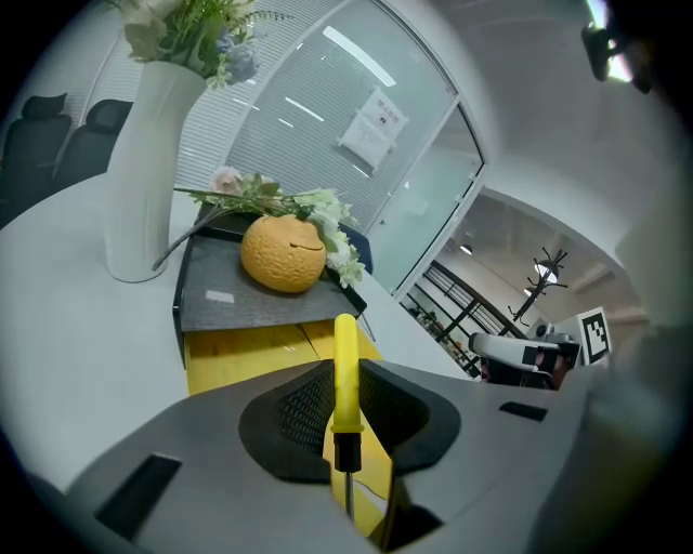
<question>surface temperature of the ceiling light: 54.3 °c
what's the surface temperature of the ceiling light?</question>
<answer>54.3 °c</answer>
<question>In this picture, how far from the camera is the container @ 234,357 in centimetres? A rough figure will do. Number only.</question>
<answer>14</answer>
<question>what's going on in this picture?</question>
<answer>a gripper is holding a yellow-handled tool over a white table, with a dark tray, some flowers and glass office walls behind it.</answer>
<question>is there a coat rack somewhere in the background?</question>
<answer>yes, there's a dark one on the right.</answer>
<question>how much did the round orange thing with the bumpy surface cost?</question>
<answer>i can't tell its price from the photo.</answer>
